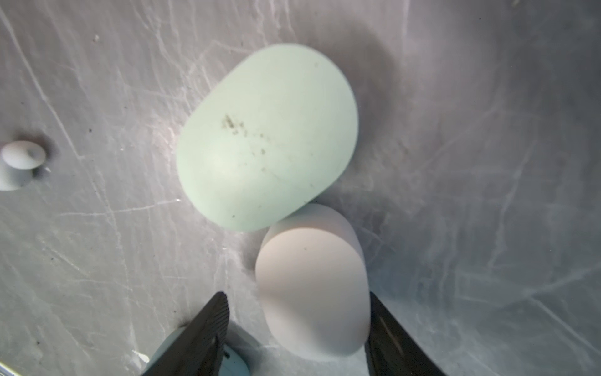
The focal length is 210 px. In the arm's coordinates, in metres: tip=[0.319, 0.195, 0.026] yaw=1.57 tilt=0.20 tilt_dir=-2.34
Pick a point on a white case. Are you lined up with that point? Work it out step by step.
White case: at (312, 286)
Going straight down, the gripper lands at: (291, 302)
Error right in the picture: about 0.009 m
Error up in the picture: about 0.022 m
Picture right, in the arm's axes = (cos(yaw), sin(yaw)) = (cos(1.57), sin(1.57)) = (0.001, 1.000)
Picture up, in the arm's axes = (-sin(yaw), cos(yaw)) = (-1.000, 0.001)
Move = error right * picture right + error up * picture up = 0.009 * (0.001, 1.000) + 0.022 * (-1.000, 0.001) = (-0.022, 0.009) m
Target = tip + move = (0.319, 0.195) + (-0.022, 0.009) = (0.297, 0.204) m
Distance to move = sqrt((-0.022)^2 + 0.009^2) = 0.024 m
Lined up (within 0.02 m)? 0.024 >= 0.02, so no
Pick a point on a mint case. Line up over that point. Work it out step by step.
Mint case: at (266, 136)
Going straight down, the gripper lands at: (291, 302)
Error right in the picture: about -0.005 m
Error up in the picture: about 0.071 m
Picture right, in the arm's axes = (cos(yaw), sin(yaw)) = (cos(1.57), sin(1.57)) = (0.001, 1.000)
Picture up, in the arm's axes = (-sin(yaw), cos(yaw)) = (-1.000, 0.001)
Move = error right * picture right + error up * picture up = -0.005 * (0.001, 1.000) + 0.071 * (-1.000, 0.001) = (-0.071, -0.005) m
Target = tip + move = (0.319, 0.195) + (-0.071, -0.005) = (0.248, 0.190) m
Distance to move = sqrt((-0.071)^2 + (-0.005)^2) = 0.071 m
Lined up before moving (within 0.02 m)? 0.071 >= 0.02, so no
